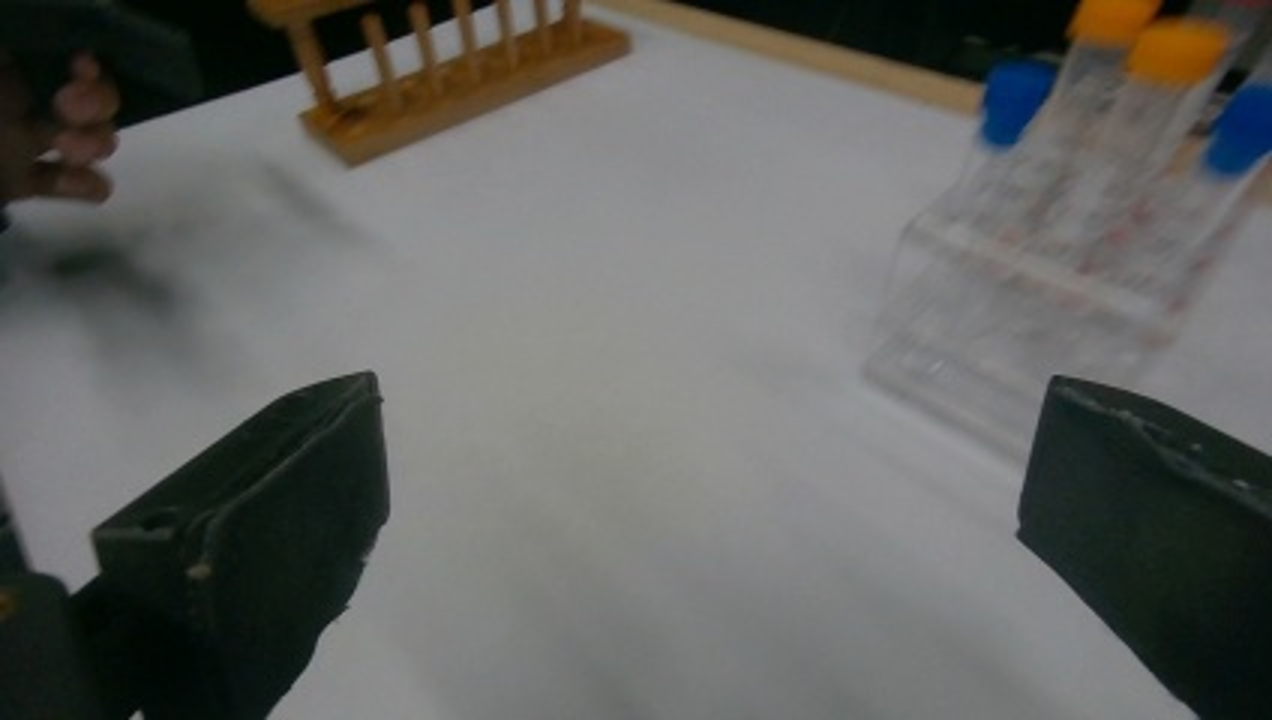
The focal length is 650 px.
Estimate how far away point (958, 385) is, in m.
0.238
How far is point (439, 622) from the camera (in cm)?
20.0
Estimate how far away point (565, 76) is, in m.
0.477
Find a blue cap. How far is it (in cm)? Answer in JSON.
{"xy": [1018, 85], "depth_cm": 17.9}
